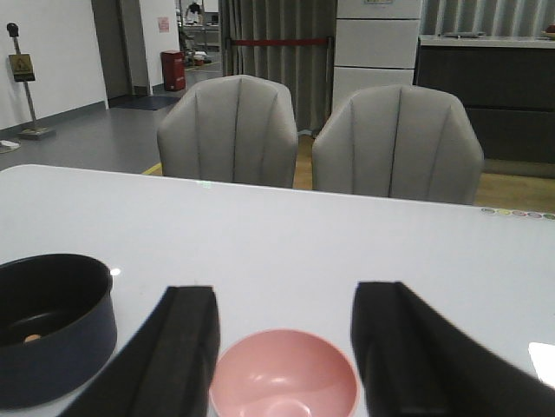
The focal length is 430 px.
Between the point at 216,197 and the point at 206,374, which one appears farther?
the point at 216,197

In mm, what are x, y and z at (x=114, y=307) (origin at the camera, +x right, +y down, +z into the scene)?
(-214, 144, 572)

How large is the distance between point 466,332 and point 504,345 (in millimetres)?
42

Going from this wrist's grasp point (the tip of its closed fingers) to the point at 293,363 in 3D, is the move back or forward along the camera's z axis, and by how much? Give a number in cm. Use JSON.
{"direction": "forward", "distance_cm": 32.7}

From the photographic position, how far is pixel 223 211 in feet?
2.798

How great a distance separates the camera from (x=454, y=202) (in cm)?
120.3

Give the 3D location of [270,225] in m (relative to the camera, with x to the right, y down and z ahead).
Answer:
(-0.009, 0.050, 0.797)

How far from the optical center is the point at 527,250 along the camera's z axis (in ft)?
2.349

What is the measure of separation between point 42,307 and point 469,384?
1.922ft

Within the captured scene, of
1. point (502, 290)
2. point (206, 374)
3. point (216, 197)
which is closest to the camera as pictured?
point (206, 374)

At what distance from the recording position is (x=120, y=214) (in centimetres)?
84.2

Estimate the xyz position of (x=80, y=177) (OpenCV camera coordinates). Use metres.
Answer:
(-0.465, -0.050, 1.024)

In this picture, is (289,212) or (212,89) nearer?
(289,212)

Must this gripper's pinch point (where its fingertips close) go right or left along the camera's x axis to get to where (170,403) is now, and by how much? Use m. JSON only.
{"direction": "left", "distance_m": 0.023}

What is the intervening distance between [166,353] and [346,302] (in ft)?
1.729

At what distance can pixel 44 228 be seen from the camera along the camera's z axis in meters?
0.786

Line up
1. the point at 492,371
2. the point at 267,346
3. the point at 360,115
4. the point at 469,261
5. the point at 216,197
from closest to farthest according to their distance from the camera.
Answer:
the point at 492,371 < the point at 267,346 < the point at 469,261 < the point at 216,197 < the point at 360,115

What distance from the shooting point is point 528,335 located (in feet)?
1.730

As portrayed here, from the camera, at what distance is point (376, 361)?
9.5cm

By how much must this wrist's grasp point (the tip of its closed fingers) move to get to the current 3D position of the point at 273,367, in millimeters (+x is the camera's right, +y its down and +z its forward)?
(-5, 144, 329)

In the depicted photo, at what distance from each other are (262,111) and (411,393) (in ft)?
4.451

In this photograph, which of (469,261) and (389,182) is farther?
(389,182)

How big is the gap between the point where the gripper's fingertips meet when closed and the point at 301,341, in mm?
348

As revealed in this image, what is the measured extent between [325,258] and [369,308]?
591 mm

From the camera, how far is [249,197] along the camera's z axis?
918 millimetres

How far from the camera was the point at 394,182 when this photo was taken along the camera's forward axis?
4.352 ft
